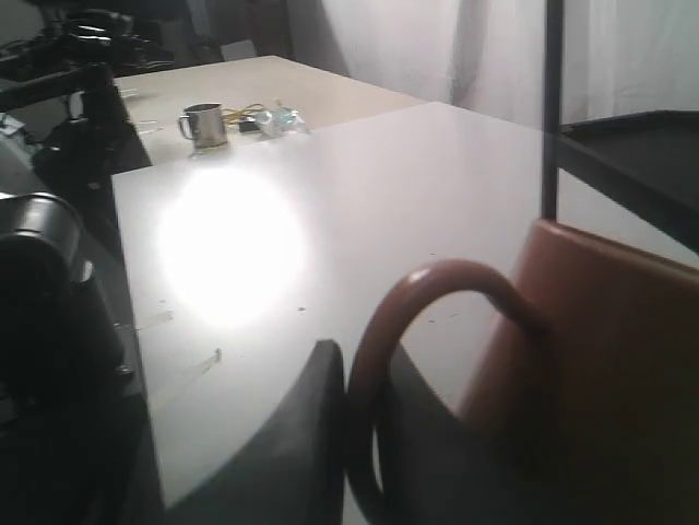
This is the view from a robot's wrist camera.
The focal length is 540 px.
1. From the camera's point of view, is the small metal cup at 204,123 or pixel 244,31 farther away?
pixel 244,31
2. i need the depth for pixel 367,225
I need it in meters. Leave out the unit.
0.764
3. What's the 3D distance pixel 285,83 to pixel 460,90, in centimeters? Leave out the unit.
68.3
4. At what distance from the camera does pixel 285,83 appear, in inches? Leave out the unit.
77.8
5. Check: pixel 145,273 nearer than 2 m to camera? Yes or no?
yes
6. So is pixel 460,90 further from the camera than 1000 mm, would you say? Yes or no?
yes
